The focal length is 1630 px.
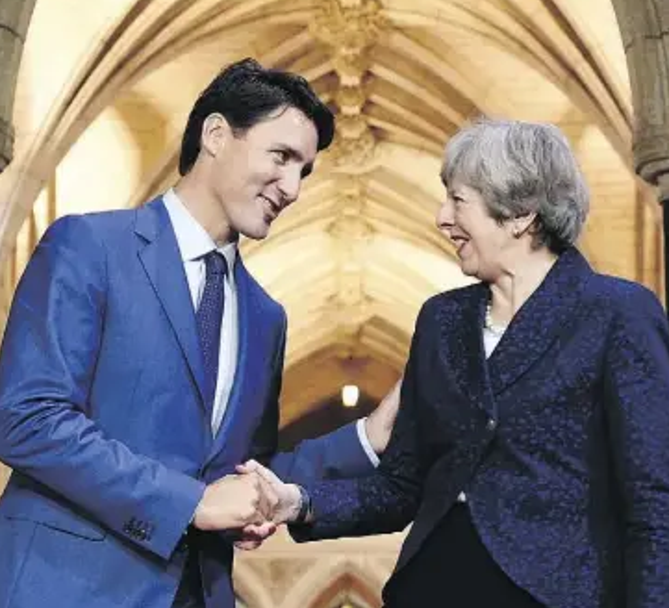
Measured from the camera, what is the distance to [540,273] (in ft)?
7.37

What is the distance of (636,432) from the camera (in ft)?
6.77

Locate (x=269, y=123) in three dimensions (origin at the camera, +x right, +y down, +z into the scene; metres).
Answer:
(-0.09, -0.26, 2.38)

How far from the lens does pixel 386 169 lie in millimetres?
20475

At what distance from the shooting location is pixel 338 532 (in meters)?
2.36

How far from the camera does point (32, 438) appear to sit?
84.9 inches

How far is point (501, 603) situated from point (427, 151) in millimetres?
17151

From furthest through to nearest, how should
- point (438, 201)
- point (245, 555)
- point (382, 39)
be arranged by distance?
point (245, 555)
point (438, 201)
point (382, 39)

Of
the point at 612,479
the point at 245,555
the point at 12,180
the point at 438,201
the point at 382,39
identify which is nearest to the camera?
the point at 612,479

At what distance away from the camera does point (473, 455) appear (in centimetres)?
213

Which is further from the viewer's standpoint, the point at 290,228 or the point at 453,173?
the point at 290,228

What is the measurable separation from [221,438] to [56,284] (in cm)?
32

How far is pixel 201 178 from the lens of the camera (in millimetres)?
2444

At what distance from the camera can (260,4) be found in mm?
15691

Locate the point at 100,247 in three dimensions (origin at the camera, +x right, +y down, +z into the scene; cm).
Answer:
(-33, -8, 230)

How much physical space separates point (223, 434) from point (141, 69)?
12.7 metres

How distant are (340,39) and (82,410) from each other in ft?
48.8

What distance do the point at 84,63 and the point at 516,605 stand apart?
12.4 metres

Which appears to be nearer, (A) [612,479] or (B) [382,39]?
(A) [612,479]

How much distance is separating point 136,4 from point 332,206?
783cm

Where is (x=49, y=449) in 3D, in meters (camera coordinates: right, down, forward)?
(-0.38, 0.19, 2.15)

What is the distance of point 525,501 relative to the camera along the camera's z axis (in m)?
2.09
